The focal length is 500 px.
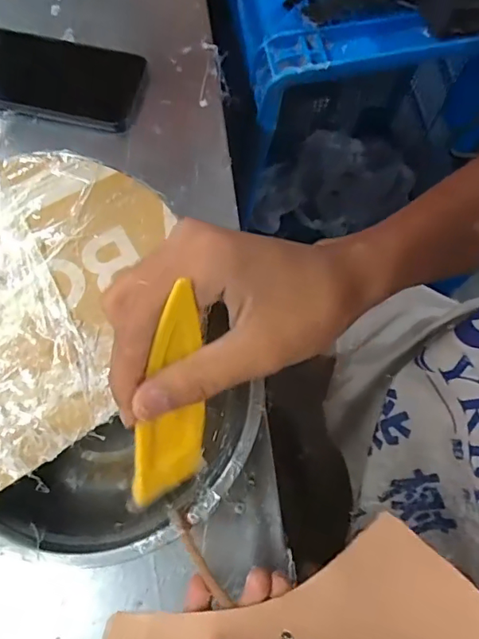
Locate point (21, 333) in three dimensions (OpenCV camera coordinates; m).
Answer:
(-0.134, 0.008, 0.299)

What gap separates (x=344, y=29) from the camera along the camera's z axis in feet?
1.560

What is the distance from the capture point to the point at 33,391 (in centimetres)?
28.5

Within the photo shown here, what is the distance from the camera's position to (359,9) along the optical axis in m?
0.475

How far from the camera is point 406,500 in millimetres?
367

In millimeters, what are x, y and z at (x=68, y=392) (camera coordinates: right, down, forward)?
(-100, 43, 285)

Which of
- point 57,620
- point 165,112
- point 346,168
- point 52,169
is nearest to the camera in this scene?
point 57,620

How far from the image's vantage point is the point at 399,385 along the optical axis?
1.176 feet

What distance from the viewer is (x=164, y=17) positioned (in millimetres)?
471

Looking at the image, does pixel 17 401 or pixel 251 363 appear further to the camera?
pixel 17 401

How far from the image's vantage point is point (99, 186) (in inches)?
13.11

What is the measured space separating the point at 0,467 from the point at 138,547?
89 millimetres

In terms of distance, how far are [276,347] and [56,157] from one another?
0.227m

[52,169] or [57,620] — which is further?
[52,169]

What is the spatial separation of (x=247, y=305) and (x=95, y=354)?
125mm

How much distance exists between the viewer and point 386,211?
1227mm

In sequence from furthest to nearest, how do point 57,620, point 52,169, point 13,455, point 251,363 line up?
point 52,169 > point 57,620 > point 13,455 > point 251,363

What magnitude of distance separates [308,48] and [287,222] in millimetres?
774

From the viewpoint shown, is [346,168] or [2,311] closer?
[2,311]

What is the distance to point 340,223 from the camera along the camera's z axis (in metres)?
1.261

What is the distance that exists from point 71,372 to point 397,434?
0.233 meters

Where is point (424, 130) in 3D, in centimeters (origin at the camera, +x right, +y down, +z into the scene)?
(43.0, -43.8, 119.0)

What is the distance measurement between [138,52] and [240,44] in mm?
115
